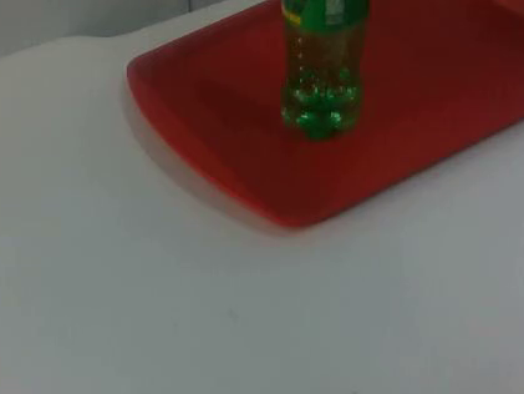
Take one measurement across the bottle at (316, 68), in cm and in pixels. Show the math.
True span ~ 5.3 cm
Edge pixels: (286, 68), (359, 68)
Span in the image = 359 - 286 = 73 px
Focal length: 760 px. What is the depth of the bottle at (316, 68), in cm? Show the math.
Depth = focal length * true span / span in the image = 760 * 5.3 / 73 = 55.2 cm
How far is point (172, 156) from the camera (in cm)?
61.7
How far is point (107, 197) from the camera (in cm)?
59.4
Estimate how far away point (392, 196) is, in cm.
56.0
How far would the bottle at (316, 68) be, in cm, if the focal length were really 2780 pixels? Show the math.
Depth = focal length * true span / span in the image = 2780 * 5.3 / 73 = 201.8 cm
